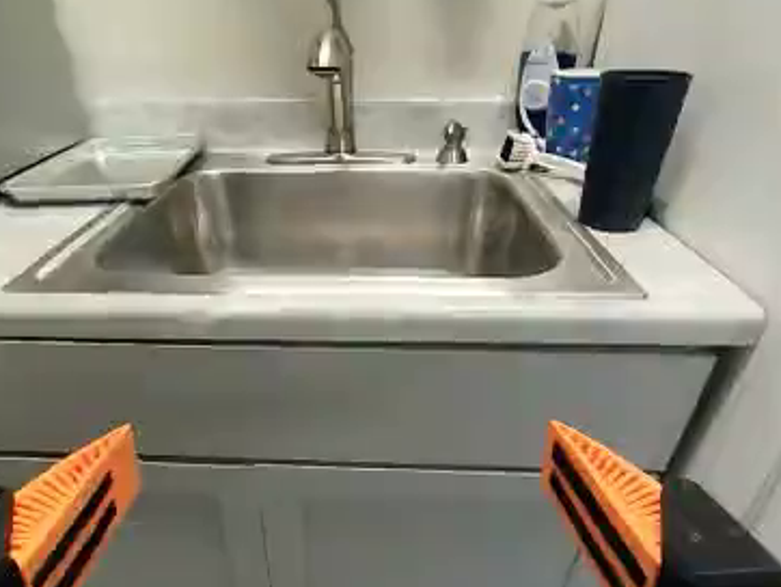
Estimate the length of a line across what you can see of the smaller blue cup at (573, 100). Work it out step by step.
Actual size ≈ 12.6 cm
Edges: (566, 156), (577, 69)
Apparent size = √((577 − 566)² + (156 − 69)²) = 88 px
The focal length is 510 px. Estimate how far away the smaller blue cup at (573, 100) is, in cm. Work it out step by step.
Distance from the camera = focal length × actual size / apparent size = 510 × 12.6 / 88 = 73.0 cm
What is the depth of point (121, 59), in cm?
94.5
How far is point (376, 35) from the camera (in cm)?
90.6
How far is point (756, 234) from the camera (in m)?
0.47
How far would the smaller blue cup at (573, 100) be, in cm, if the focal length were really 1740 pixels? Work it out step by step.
Distance from the camera = focal length × actual size / apparent size = 1740 × 12.6 / 88 = 249.1 cm
